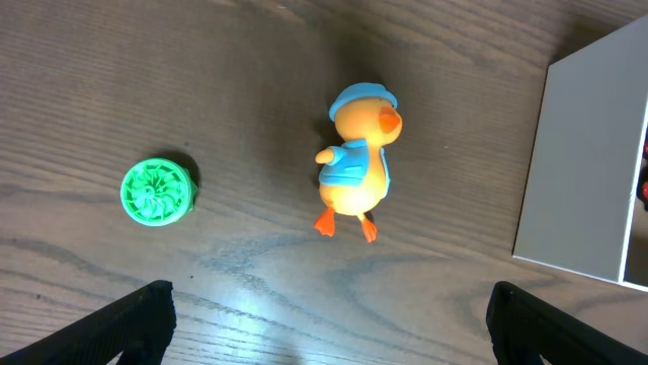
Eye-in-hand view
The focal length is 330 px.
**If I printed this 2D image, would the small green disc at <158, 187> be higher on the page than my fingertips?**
yes

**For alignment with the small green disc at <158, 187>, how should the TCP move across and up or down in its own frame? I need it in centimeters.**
12.8cm left, 4.0cm down

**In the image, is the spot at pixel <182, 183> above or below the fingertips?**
above

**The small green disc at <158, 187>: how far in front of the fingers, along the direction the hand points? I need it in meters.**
0.152m

